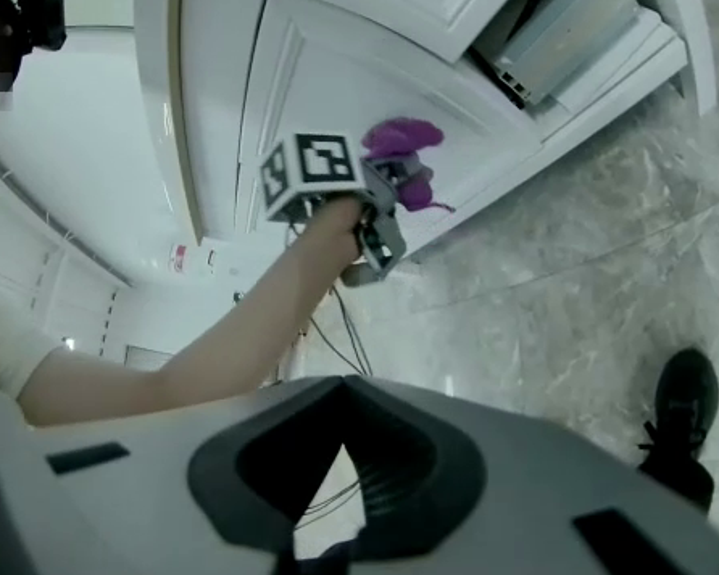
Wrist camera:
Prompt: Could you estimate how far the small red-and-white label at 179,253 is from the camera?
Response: Approximately 137.1 centimetres.

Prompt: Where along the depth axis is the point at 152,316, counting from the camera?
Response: It's about 330.3 centimetres away.

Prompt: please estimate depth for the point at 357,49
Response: It's about 19.1 centimetres away.

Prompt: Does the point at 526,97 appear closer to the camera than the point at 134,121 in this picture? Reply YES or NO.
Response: YES.

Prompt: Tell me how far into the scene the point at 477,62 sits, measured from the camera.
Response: The camera is 23.0 centimetres from the point at 477,62.

